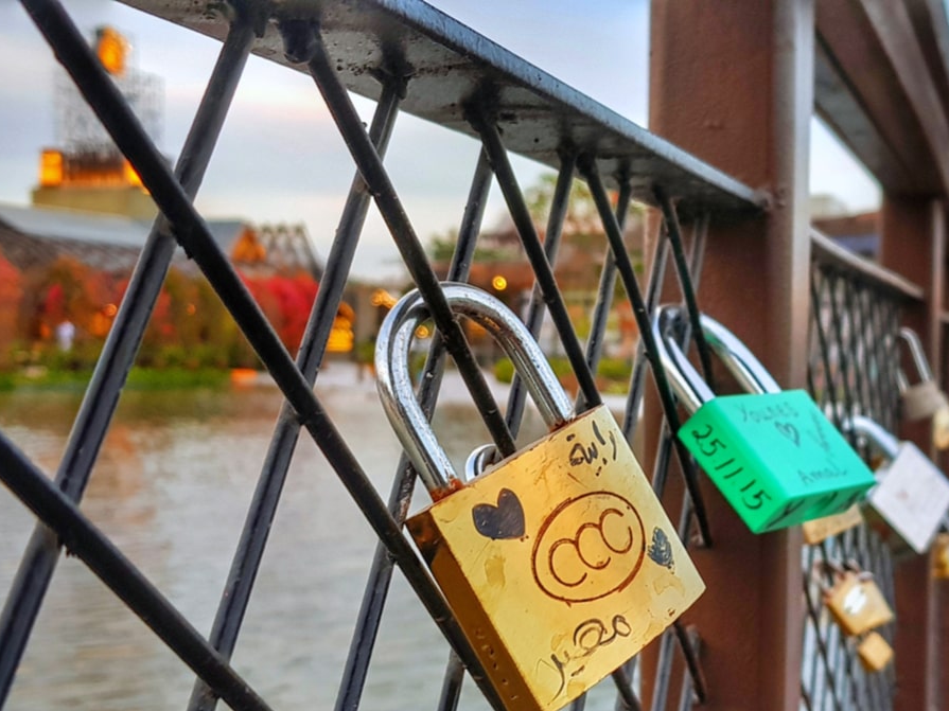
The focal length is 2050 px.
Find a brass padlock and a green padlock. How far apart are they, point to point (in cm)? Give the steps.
Brass padlock: pixel (538, 530), depth ≈ 41.3 cm
Green padlock: pixel (760, 437), depth ≈ 56.5 cm
Gap across the image ≈ 5.8 cm
Depth gap = 56.5 - 41.3 = 15.2 cm
Total distance = sqrt(gap across the image^2 + depth gap^2) = sqrt(5.8^2 + 15.2^2) = 16.3 cm
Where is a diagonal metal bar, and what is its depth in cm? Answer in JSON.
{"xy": [297, 389], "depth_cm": 38.2}
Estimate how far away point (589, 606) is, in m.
0.425
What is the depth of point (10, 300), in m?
0.435
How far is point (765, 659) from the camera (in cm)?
63.3
